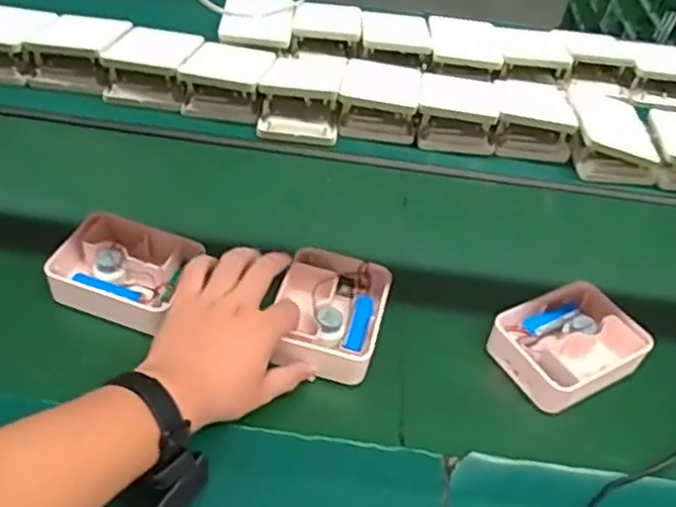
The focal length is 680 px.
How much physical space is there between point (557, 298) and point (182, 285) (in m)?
0.368

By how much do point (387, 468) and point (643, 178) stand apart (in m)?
0.547

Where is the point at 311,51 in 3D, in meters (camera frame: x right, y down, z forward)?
(-0.039, -0.298, 1.026)

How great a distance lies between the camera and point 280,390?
569 millimetres

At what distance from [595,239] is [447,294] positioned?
0.761ft

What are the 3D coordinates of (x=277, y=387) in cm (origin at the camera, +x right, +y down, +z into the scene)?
(-5.1, 11.3, 56.7)

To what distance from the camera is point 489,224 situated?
82.9 centimetres

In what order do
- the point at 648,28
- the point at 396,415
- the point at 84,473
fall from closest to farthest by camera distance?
the point at 84,473, the point at 396,415, the point at 648,28

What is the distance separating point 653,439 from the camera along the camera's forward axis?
598 mm

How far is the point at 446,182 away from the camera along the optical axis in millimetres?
832

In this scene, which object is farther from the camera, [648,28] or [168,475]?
[648,28]

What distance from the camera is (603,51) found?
1.058 meters

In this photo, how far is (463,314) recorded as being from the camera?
68.2 cm

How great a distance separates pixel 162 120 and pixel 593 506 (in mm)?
660

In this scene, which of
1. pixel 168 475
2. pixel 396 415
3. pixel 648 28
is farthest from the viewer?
pixel 648 28

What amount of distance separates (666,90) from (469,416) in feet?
2.235

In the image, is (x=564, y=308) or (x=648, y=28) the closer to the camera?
(x=564, y=308)

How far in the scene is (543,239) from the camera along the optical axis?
0.820 metres

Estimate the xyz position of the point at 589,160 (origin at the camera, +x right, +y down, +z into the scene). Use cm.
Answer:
(32.2, -11.8, 89.0)

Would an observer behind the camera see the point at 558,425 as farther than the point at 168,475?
Yes

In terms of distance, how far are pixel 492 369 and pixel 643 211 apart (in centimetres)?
30.3

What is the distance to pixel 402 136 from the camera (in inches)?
35.02

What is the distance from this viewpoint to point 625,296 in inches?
30.44
